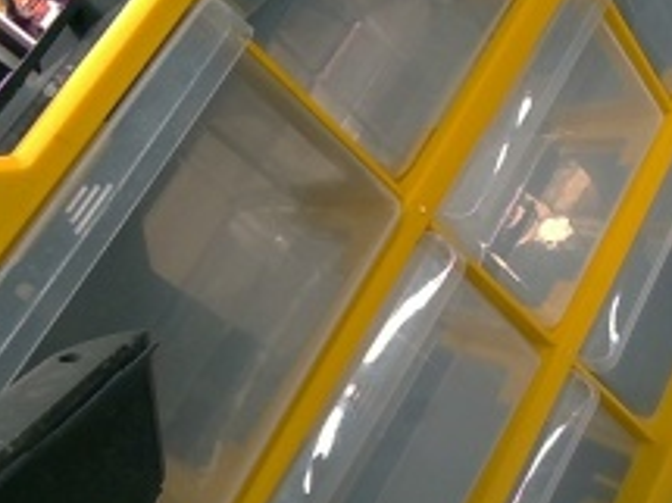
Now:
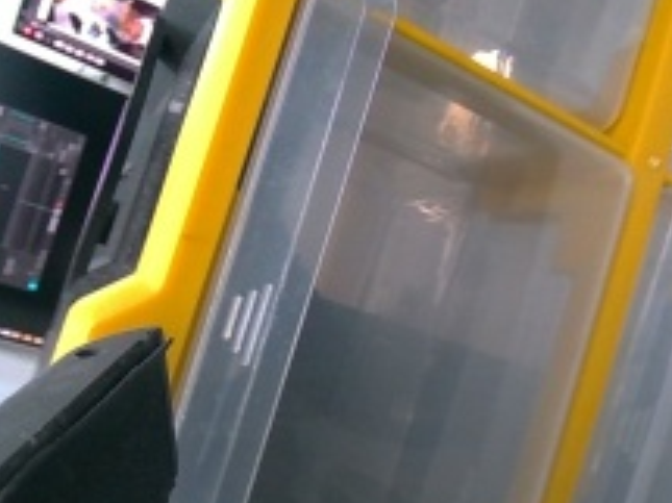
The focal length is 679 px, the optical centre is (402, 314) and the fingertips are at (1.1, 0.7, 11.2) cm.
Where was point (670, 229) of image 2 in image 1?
[423, 261]
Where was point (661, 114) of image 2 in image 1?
[435, 178]
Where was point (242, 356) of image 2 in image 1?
[76, 226]
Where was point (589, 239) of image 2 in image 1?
[360, 251]
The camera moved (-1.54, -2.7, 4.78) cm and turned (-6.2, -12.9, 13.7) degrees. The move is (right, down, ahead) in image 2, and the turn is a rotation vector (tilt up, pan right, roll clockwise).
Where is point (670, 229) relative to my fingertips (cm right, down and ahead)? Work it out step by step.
Same point in image 1: (423, 261)
Lens distortion: small
Corrected for the turn = (423, 261) rotated by (6.2, 12.9, -13.7) degrees = (557, 161)
Shift in x = 557 - 670 = -113 px
Pixels from centre = 557 - 402 = 155 px
Depth = (focal length * move right - pixels from centre * move ahead) / shift = (679 * (-1.54) - 155 * 4.78) / (-113) = (-1045.66 - 740.9) / (-113) = -1786.56 / (-113) = 15.8 cm
Right of the camera = (x - centre x) * depth / focal length = (670 - 402) * 15.8 / 679 = 6.2 cm
Down from the camera = (y - centre y) * depth / focal length = (229 - 314) * 15.8 / 679 = -2.0 cm
Offset = (right, down, depth) - fingertips = (6.2, -2.0, 15.8) - (1.1, 0.7, 11.2) = (5.1, -2.7, 4.6) cm
Between the fingers? no
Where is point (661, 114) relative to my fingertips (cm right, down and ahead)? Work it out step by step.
Same point in image 1: (435, 178)
Lens distortion: small
Corrected for the turn = (435, 178) rotated by (6.2, 12.9, -13.7) degrees = (549, 71)
Shift in x = 549 - 661 = -112 px
Pixels from centre = 549 - 402 = 147 px
Depth = (focal length * move right - pixels from centre * move ahead) / shift = (679 * (-1.54) - 147 * 4.78) / (-112) = (-1045.66 - 702.66) / (-112) = -1748.32 / (-112) = 15.6 cm
Right of the camera = (x - centre x) * depth / focal length = (661 - 402) * 15.6 / 679 = 6.0 cm
Down from the camera = (y - centre y) * depth / focal length = (114 - 314) * 15.6 / 679 = -4.6 cm
Offset = (right, down, depth) - fingertips = (6.0, -4.6, 15.6) - (1.1, 0.7, 11.2) = (4.9, -5.3, 4.4) cm
Between the fingers? no
